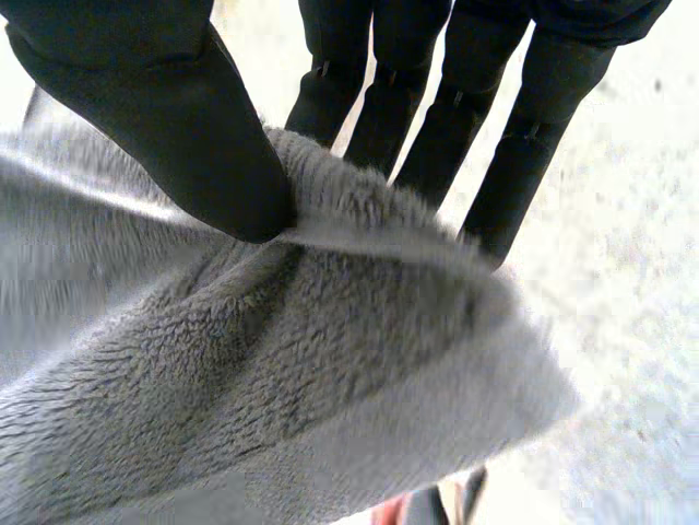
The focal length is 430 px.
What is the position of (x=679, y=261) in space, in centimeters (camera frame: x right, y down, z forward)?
(43.0, 0.4, 54.7)

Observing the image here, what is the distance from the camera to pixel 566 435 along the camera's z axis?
25.62 inches

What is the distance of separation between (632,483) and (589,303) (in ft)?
0.909

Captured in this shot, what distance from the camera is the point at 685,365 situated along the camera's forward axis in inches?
22.28

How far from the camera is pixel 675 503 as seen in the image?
60.1cm

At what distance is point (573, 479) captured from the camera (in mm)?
656

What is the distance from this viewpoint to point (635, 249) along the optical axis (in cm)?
56.9

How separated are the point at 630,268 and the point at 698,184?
127mm

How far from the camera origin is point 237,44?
0.707m

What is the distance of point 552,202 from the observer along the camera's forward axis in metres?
0.606

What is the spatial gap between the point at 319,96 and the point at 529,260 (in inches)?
22.22

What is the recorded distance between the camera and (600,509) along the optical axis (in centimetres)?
64.8

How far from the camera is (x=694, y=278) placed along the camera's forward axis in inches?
21.40

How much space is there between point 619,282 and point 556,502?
0.365 meters

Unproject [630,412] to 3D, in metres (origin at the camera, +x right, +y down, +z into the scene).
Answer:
(0.406, 0.219, 0.607)

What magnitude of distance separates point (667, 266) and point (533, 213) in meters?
0.178

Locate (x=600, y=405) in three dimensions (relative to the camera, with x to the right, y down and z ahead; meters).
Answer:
(0.371, 0.213, 0.622)
